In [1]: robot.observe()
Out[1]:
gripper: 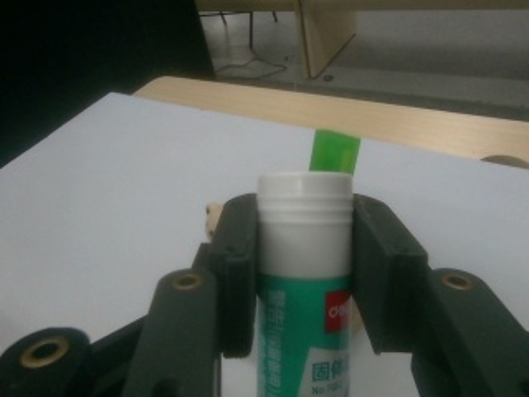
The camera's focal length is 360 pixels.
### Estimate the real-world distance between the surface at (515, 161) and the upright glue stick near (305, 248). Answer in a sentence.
It comes to 34.5 centimetres.

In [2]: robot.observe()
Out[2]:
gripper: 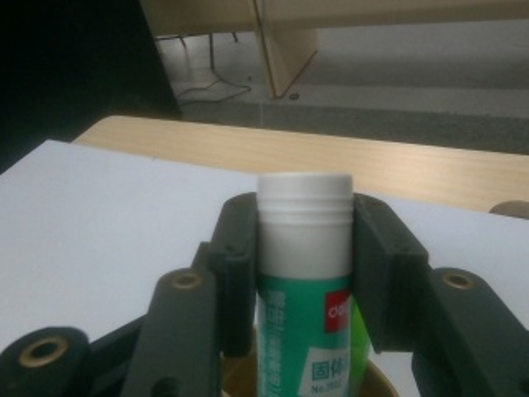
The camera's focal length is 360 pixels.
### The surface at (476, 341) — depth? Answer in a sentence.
It's about 5.2 centimetres away.

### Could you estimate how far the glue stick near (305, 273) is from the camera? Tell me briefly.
About 7.5 centimetres.

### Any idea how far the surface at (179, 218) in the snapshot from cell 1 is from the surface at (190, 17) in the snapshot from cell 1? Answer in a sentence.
I get 115.6 centimetres.

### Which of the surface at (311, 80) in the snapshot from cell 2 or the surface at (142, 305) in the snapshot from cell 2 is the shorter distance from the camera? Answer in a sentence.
It looks like the surface at (142, 305) in the snapshot from cell 2 is nearer.

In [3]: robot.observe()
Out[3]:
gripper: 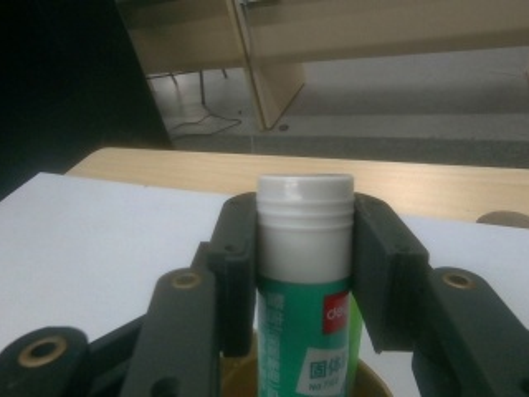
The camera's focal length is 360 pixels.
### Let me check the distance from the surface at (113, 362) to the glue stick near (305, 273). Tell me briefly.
About 4.0 centimetres apart.

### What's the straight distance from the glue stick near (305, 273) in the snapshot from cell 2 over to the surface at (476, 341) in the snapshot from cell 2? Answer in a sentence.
They're about 3.3 centimetres apart.

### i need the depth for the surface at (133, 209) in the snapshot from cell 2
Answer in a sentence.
I'd estimate 34.6 centimetres.

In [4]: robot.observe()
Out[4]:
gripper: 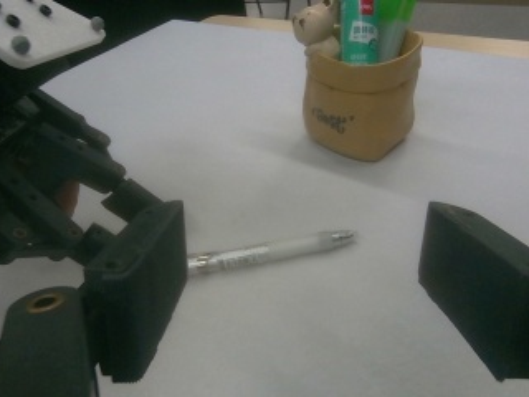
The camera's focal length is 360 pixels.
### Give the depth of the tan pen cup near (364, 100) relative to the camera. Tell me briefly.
Maybe 23.7 centimetres.

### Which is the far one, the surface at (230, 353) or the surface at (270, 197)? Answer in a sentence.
The farther one is the surface at (270, 197).

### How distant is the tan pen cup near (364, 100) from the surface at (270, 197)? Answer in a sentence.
That's roughly 9.3 centimetres.

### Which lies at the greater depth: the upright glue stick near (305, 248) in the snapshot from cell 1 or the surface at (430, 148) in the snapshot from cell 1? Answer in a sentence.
That would be the surface at (430, 148) in the snapshot from cell 1.

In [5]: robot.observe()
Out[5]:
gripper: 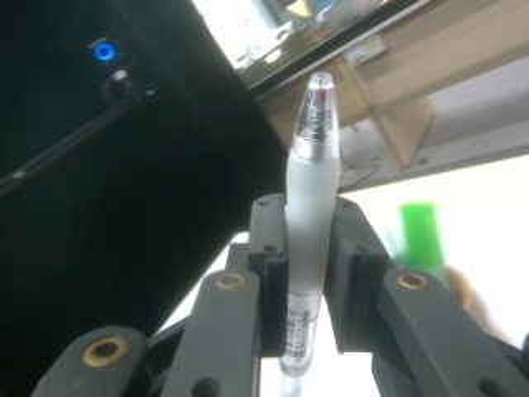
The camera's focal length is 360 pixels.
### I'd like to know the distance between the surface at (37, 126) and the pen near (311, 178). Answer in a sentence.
It comes to 135.7 centimetres.

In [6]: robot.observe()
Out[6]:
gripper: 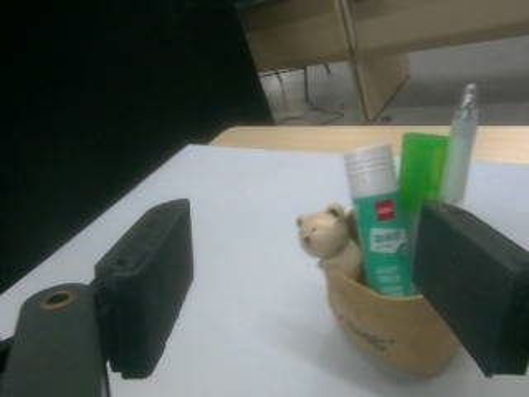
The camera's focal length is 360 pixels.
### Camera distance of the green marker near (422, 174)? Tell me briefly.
Roughly 18.4 centimetres from the viewpoint.

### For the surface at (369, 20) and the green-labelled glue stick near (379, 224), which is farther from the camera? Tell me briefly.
The surface at (369, 20), I'd say.

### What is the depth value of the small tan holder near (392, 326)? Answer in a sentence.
The camera is 18.2 centimetres from the small tan holder near (392, 326).

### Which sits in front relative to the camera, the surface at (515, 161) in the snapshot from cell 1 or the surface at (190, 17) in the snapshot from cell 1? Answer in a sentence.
The surface at (515, 161) in the snapshot from cell 1 is nearer the lens.

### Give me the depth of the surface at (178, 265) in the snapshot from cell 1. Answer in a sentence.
It's about 29.9 centimetres away.

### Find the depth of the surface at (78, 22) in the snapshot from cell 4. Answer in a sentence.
The surface at (78, 22) in the snapshot from cell 4 sits about 16.2 centimetres away.

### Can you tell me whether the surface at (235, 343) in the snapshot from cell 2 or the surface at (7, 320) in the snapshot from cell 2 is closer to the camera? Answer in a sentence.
The surface at (235, 343) in the snapshot from cell 2 is closer.

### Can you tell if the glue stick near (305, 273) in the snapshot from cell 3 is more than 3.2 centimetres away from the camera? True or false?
true

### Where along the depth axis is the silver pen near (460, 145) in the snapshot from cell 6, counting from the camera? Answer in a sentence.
Its depth is about 16.9 centimetres.

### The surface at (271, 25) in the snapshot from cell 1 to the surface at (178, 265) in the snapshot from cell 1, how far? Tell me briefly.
Around 244.6 centimetres, point to point.

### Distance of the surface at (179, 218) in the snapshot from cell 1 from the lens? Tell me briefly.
Somewhere near 33.8 centimetres.

